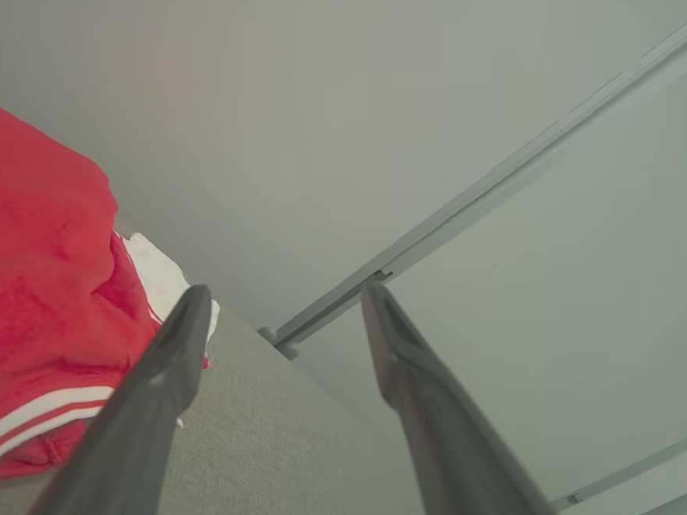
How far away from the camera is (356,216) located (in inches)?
27.42

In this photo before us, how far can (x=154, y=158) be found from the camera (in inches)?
23.00

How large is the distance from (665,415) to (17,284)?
1.442 meters

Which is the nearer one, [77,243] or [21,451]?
[21,451]

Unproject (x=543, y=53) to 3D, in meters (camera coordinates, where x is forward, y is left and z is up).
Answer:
(0.630, -0.308, 0.316)

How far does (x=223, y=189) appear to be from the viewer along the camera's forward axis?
62.8cm

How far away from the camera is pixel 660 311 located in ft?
3.018

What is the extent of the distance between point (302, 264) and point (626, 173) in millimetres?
619

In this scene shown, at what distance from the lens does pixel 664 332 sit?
95.2cm

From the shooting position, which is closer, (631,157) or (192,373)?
(192,373)

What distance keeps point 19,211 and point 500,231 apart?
750 mm

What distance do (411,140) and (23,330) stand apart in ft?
1.999

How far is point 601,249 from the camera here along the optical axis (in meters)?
0.824

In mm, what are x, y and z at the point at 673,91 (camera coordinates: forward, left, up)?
(703, -559, 284)

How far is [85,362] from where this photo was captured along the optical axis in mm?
166

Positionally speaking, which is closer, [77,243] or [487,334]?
[77,243]

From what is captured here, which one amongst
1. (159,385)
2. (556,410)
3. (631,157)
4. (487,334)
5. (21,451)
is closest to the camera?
(159,385)

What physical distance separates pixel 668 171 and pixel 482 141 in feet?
1.261

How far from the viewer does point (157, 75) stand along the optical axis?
0.534 m

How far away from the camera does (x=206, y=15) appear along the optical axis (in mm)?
514

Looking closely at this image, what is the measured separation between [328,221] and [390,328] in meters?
0.612

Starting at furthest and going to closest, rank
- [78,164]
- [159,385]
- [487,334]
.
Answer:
[487,334] > [78,164] > [159,385]

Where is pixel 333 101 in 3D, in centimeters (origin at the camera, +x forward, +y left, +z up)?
(60.1, 1.7, 24.2)
